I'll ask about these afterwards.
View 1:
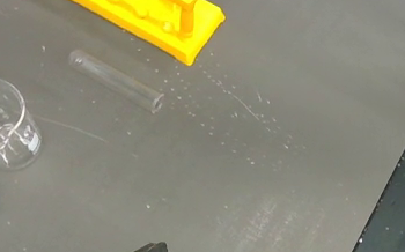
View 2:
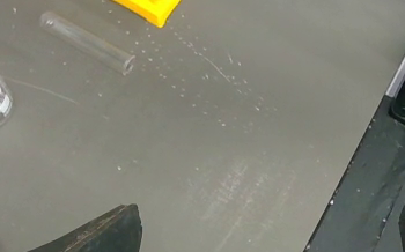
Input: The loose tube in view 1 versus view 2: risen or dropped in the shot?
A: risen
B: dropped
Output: B
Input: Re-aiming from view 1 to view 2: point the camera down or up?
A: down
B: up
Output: A
